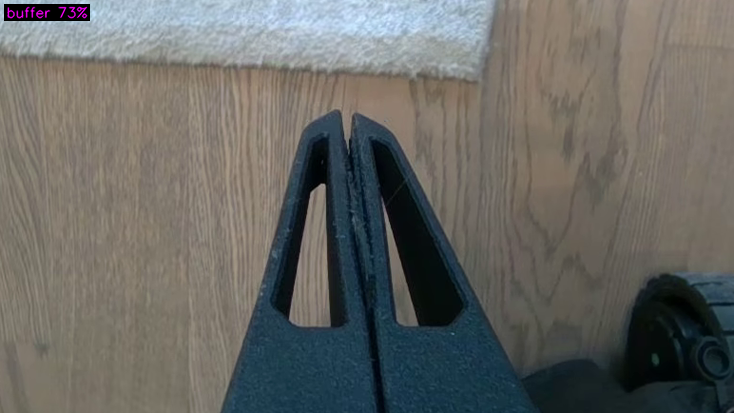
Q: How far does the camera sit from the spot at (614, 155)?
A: 54.6cm
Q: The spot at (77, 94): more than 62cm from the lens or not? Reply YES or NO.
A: NO
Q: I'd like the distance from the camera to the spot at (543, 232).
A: 57.0cm
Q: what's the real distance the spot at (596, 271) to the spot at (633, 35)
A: 21.2cm
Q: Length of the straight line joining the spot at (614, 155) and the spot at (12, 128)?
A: 50.6cm
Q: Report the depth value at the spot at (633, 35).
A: 50.5cm
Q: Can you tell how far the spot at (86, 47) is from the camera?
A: 45.2cm
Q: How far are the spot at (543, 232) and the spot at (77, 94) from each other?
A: 41.7cm
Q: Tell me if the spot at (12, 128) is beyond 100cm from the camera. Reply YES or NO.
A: NO
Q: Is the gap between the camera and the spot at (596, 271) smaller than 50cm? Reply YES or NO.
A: NO
